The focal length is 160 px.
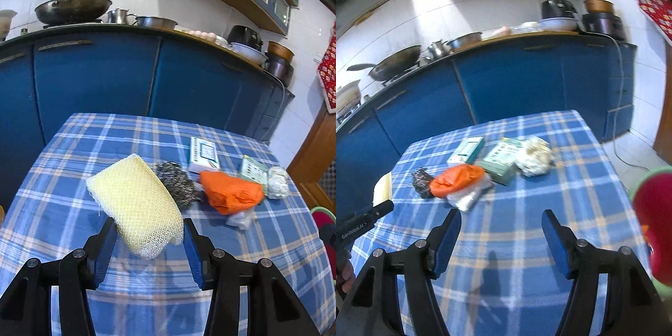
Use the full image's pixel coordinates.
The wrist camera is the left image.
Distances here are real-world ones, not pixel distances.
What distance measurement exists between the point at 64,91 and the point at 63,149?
257 millimetres

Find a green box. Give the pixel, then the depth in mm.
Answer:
[253, 168], 273 mm

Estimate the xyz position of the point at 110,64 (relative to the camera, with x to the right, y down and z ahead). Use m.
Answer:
(-0.157, -0.304, 0.390)

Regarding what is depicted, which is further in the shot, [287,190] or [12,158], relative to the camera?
[12,158]

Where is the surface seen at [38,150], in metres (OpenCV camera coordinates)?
(-0.428, -0.067, 0.424)

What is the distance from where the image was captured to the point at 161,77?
1.631 feet

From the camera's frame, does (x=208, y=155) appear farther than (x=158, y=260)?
Yes

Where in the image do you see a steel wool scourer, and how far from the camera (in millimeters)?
(177, 183), 188 millimeters

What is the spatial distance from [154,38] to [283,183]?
1.652 feet

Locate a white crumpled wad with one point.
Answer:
[278,181]

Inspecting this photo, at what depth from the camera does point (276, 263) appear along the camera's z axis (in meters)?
0.165

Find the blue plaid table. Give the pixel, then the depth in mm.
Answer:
(74, 193), 184 mm

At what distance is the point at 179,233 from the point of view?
10.9 cm

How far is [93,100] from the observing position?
44.0cm

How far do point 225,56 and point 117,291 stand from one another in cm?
76.7

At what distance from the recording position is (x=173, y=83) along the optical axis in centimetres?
53.2

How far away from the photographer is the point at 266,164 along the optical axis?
0.357 m

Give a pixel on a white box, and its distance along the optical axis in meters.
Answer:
(203, 155), 0.274 meters

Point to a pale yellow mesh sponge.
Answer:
(135, 204)

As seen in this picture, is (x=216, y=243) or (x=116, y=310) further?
(x=216, y=243)

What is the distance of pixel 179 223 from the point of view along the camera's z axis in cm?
11.1

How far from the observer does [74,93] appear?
390 millimetres

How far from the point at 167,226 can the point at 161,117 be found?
0.555 m
